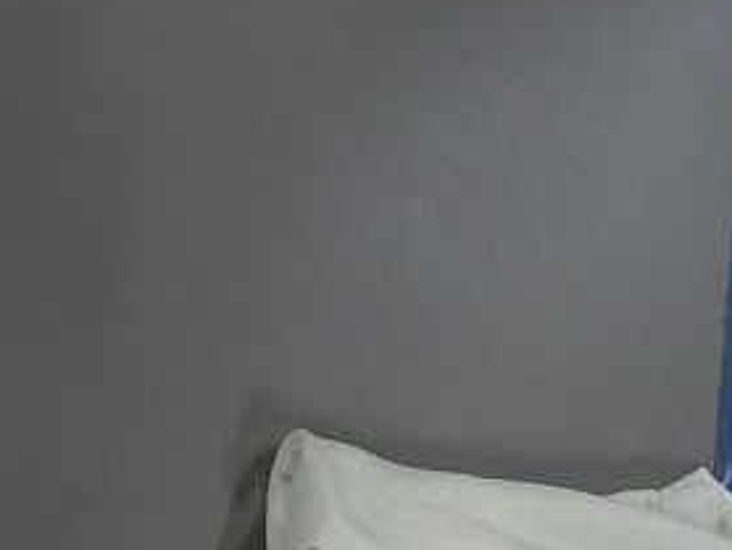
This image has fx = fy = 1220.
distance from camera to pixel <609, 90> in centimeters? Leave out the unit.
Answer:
35.1
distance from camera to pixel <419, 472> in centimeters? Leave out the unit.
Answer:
30.8
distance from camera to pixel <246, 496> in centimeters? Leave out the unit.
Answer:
29.3
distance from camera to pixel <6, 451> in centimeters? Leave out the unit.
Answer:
27.5
